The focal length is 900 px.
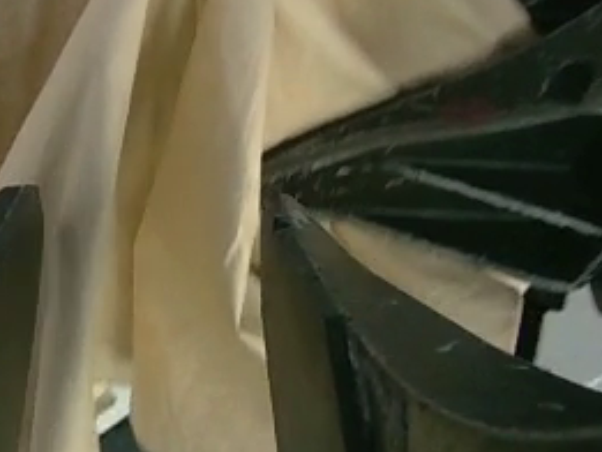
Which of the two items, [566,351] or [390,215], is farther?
[566,351]

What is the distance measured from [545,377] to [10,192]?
3.38 inches

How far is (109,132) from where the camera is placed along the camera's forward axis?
154 mm

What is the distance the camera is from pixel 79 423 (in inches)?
6.22

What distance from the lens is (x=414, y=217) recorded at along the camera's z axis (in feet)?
0.689

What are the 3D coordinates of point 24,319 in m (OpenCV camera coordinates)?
(-0.043, 0.015, 0.138)

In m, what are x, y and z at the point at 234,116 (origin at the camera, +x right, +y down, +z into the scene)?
(-0.012, -0.020, 0.164)

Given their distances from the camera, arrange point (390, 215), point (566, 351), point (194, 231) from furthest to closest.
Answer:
point (566, 351) > point (390, 215) > point (194, 231)

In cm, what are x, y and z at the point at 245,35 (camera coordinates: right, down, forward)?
(-1.0, -3.5, 16.3)

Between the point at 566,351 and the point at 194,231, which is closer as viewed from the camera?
the point at 194,231

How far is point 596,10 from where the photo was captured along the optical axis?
0.531ft

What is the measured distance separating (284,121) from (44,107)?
0.055 meters

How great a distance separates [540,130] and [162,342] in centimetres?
8.7

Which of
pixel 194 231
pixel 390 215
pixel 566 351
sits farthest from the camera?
pixel 566 351

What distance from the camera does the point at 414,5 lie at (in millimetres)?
179

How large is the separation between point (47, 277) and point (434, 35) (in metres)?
0.088

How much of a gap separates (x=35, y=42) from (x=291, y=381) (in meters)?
0.101

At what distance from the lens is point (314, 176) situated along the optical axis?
19.8 centimetres

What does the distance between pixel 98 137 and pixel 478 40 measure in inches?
2.99

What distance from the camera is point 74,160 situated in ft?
0.510

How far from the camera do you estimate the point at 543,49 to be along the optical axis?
0.168 metres

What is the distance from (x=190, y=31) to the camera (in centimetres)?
16.8
